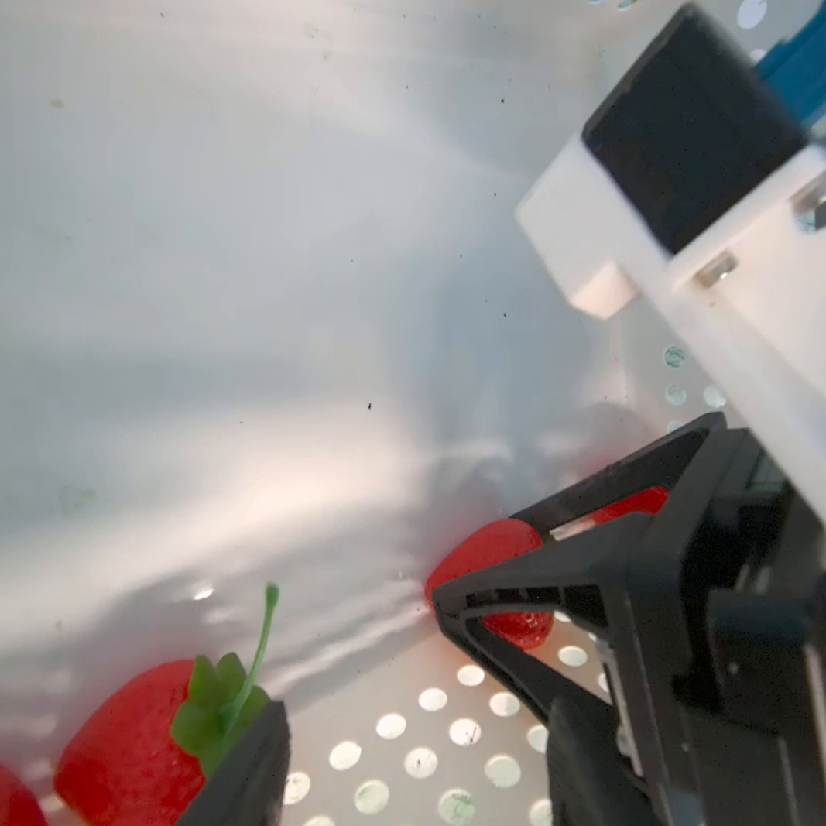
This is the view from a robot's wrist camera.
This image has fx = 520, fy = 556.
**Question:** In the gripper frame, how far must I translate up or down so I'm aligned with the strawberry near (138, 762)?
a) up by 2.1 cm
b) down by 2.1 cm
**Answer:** b

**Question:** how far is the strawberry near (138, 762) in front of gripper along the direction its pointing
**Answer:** 0.8 cm

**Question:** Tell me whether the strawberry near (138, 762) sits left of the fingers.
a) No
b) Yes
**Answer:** b

